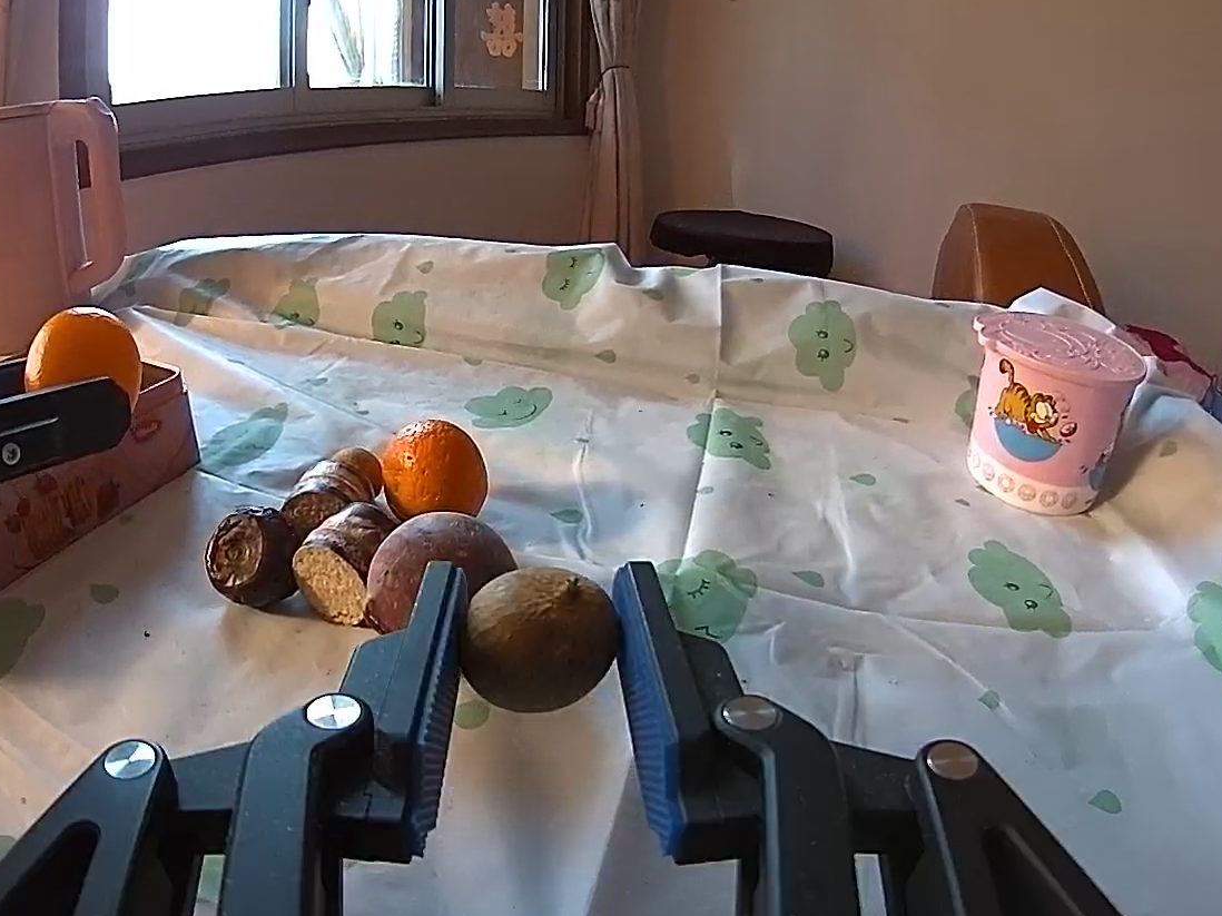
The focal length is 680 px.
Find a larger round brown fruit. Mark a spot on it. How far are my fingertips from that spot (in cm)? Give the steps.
Where the fingertips would meet: at (538, 592), depth ≈ 12.9 cm
Larger round brown fruit: at (454, 539), depth ≈ 19.4 cm
Ahead = object depth - fingertip depth = 19.4 - 12.9 = 6.5 cm
Right of the fingertips ≈ -2.4 cm
Down from the fingertips ≈ 0.3 cm
Distance = √(ahead² + right² + down²) = √(6.5² + (-2.4)² + 0.3²) = 6.9 cm
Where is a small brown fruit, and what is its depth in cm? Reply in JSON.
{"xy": [331, 563], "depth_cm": 21.1}
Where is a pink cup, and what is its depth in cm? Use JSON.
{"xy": [1054, 393], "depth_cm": 25.5}
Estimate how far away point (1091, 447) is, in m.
0.25
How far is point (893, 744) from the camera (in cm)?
16.6
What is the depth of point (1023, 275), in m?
1.01
